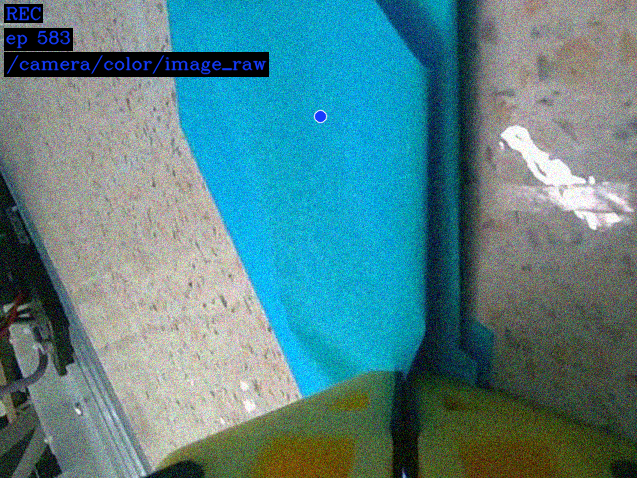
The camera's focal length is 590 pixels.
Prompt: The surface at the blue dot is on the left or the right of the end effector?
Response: Left.

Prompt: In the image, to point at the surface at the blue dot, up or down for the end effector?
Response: Up.

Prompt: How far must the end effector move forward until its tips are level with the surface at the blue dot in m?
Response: 0.012 m.

